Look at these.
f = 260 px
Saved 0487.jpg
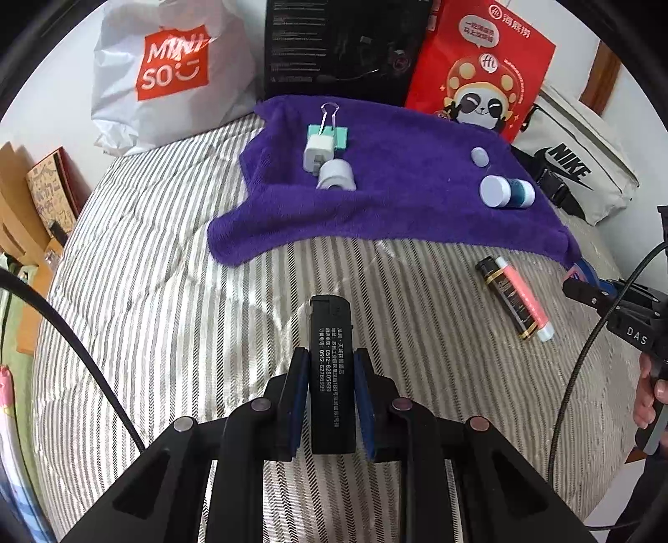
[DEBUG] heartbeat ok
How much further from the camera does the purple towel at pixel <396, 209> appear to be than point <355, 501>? 6.6 centimeters
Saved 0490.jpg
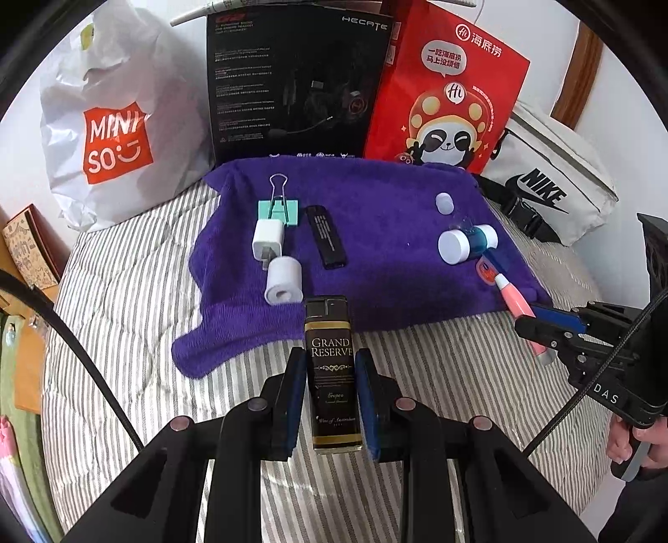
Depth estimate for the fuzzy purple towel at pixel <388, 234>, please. 27.2 centimeters
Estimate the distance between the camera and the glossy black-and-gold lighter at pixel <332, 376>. 11.4 centimeters
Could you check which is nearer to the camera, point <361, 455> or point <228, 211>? point <361, 455>
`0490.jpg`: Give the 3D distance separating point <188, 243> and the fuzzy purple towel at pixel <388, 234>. 21.8 centimeters
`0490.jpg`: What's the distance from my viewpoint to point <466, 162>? 34.9 centimeters
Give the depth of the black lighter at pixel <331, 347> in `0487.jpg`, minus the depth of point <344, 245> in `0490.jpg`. -13.5 centimeters
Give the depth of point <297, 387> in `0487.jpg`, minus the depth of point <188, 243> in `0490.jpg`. -15.1 centimeters
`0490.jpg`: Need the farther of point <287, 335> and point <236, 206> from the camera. point <236, 206>
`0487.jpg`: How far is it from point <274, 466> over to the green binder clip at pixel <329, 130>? 29.4 centimeters
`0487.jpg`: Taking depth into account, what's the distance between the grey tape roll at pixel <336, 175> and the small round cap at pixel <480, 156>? 24.2 centimeters
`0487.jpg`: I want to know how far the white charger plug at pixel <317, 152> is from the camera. 20.3 centimeters
